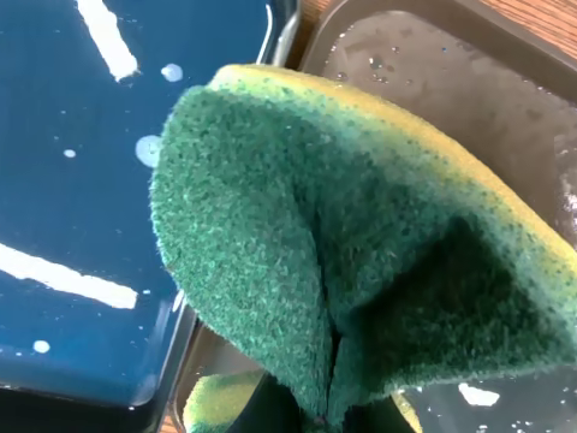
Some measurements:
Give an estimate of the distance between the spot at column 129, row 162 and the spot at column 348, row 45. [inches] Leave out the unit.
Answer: 4.9
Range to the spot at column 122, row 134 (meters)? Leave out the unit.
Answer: 0.201
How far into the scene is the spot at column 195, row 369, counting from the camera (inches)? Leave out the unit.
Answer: 9.6
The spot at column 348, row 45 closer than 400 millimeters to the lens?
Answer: yes
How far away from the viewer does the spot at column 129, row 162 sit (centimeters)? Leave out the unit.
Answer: 20.6
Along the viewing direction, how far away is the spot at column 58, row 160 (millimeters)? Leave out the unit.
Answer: 204
